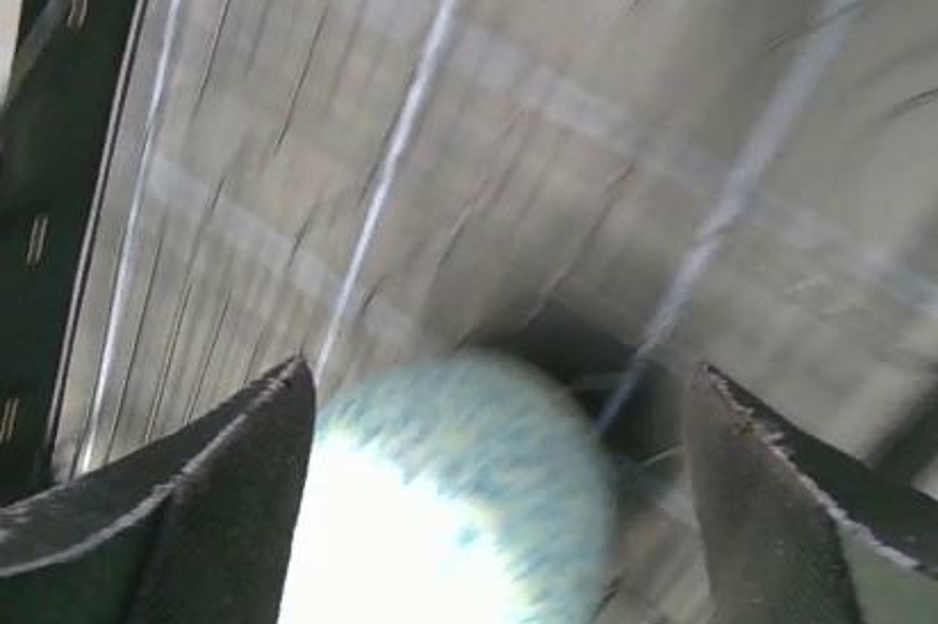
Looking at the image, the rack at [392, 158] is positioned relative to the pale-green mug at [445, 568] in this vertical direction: up.
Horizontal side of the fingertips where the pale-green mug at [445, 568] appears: left
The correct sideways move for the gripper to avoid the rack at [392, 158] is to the right.
